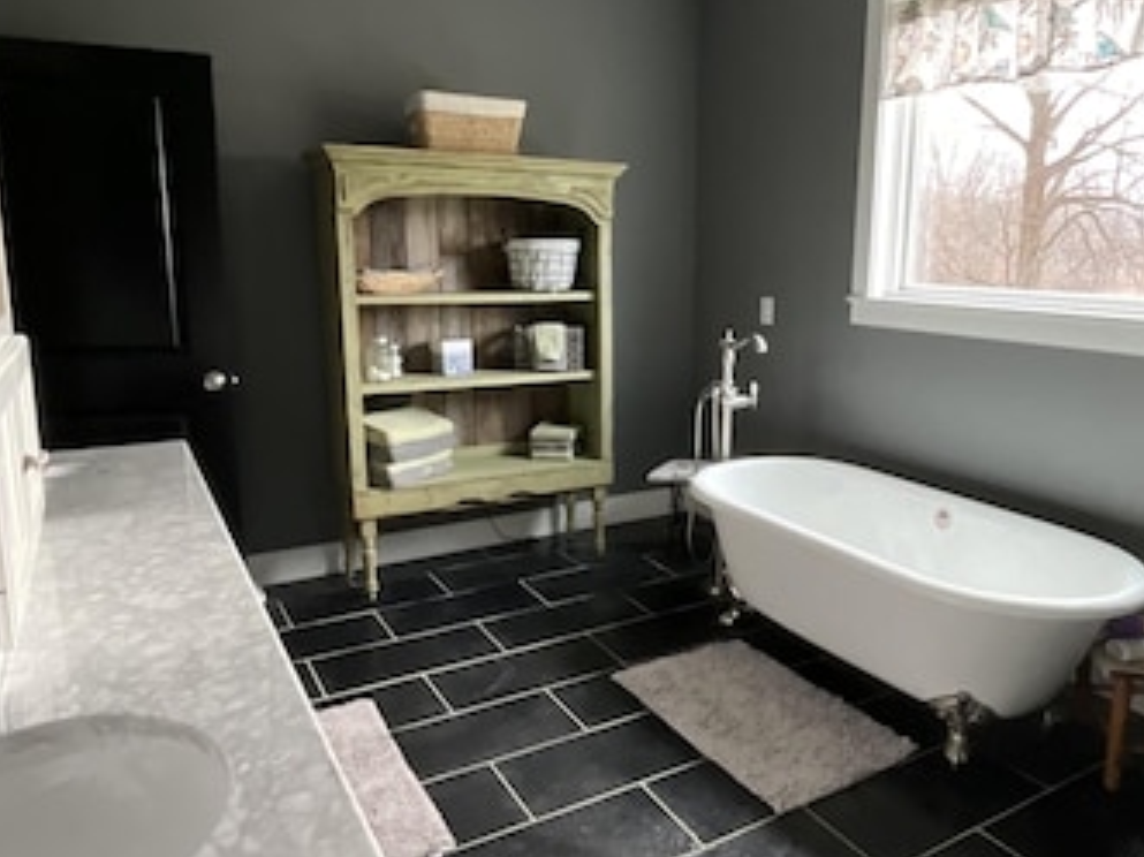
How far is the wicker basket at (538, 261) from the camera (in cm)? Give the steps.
Edges: (507, 265), (579, 265)
Actual size ~ 30.2 cm
Size in the image = 579 - 507 = 72 px
Focal length ~ 900 px
Distance = focal length * actual size / size in the image = 900 * 30.2 / 72 = 377.5 cm
